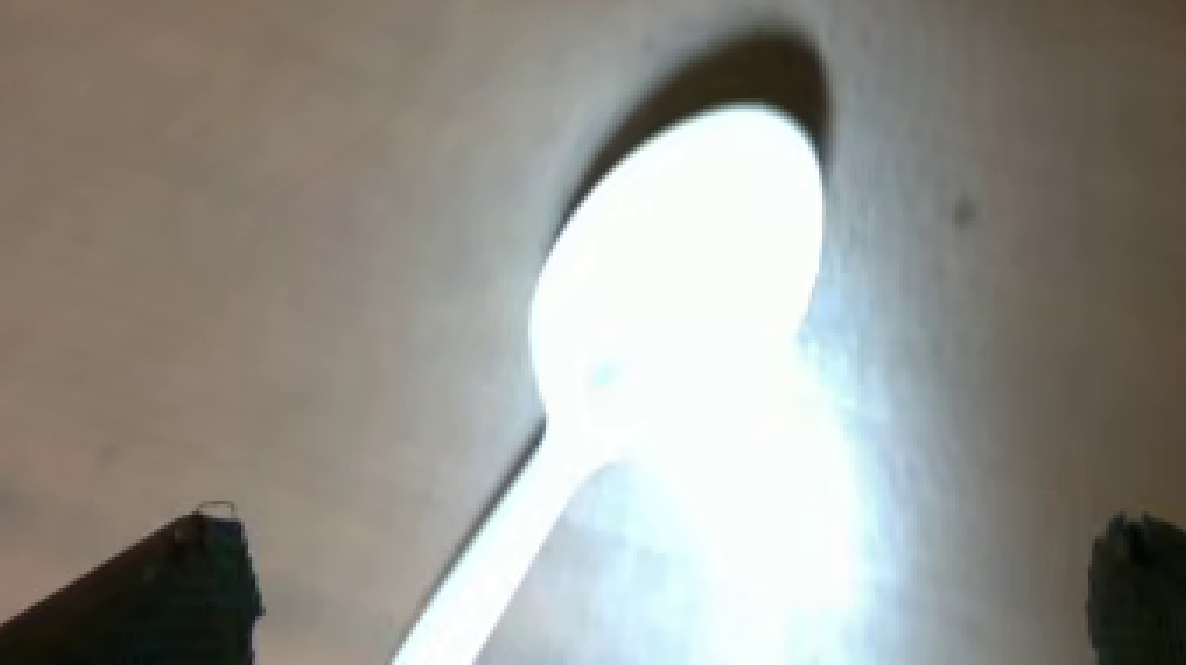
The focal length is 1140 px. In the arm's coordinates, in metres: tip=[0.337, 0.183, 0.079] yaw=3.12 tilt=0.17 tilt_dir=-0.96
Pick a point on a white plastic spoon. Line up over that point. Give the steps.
White plastic spoon: at (687, 257)
Spot straight below the gripper: (704, 246)
Error right in the image ≈ -0.003 m
Error up in the image ≈ -0.002 m
Image right, in the arm's axes = (cos(yaw), sin(yaw)) = (cos(3.12), sin(3.12)) = (-1.000, 0.022)
Image up, in the arm's axes = (-sin(yaw), cos(yaw)) = (-0.022, -1.000)
Move = error right · image right + error up · image up = -0.003 · (-1.000, 0.022) + (-0.002) · (-0.022, -1.000) = (0.003, 0.002) m
Target = tip + move = (0.337, 0.183) + (0.003, 0.002) = (0.340, 0.185) m
Length of the move = √(0.003² + 0.002²) = 0.004 m
Already lined up (within 0.02 m)? 0.004 < 0.02, so yes
